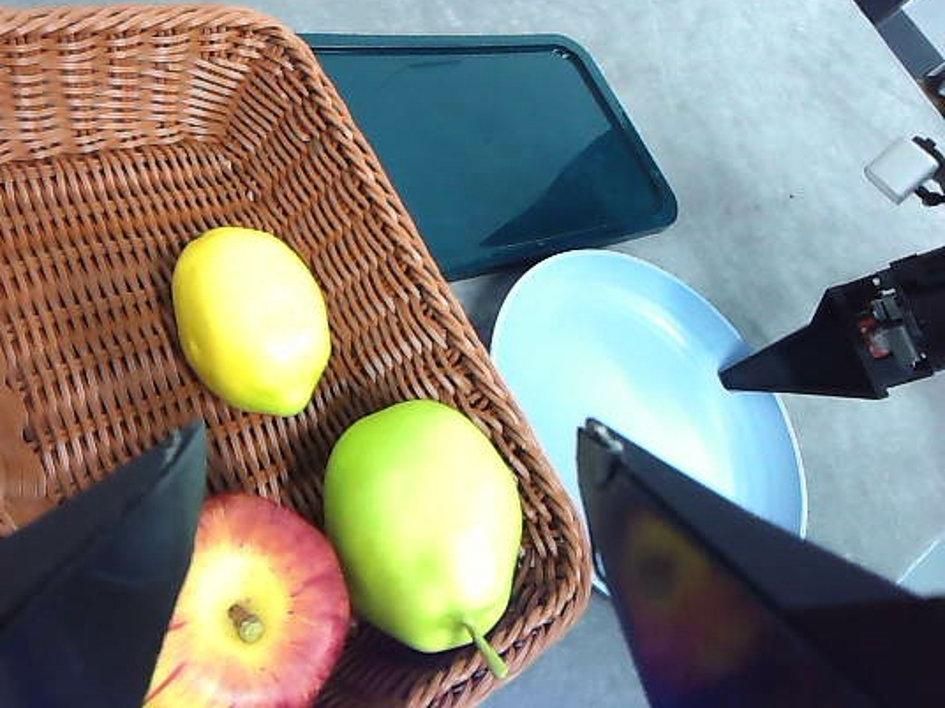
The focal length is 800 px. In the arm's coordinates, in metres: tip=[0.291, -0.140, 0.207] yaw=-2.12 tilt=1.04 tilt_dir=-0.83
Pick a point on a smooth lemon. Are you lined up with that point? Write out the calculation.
Smooth lemon: at (252, 317)
Spot straight below the gripper: (156, 662)
Gap right in the picture ≈ 0.005 m
Gap up in the picture ≈ 0.104 m
Picture right, in the arm's axes = (cos(yaw), sin(yaw)) = (cos(-2.12), sin(-2.12)) = (-0.522, -0.853)
Picture up, in the arm's axes = (-sin(yaw), cos(yaw)) = (0.853, -0.522)
Move = gap right × picture right + gap up × picture up = 0.005 × (-0.522, -0.853) + 0.104 × (0.853, -0.522) = (0.086, -0.059) m
New position = tip + move = (0.291, -0.140) + (0.086, -0.059) = (0.377, -0.199) m
Distance to move = √(0.086² + (-0.059)²) = 0.104 m
Lined up (within 0.02 m)? 0.104 ≥ 0.02, so no
